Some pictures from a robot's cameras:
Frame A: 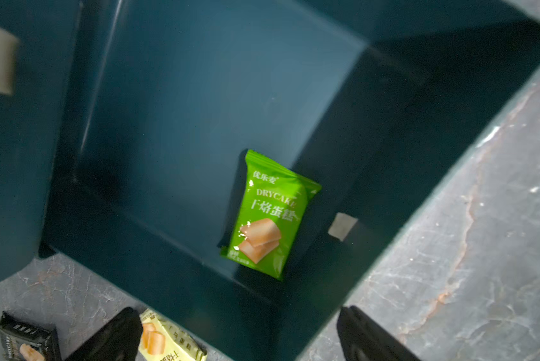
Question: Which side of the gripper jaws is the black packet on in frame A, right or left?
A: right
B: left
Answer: B

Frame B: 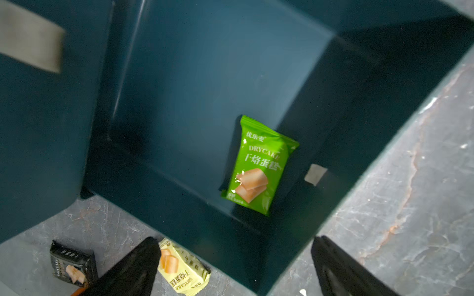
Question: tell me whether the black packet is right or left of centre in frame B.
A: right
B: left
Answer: B

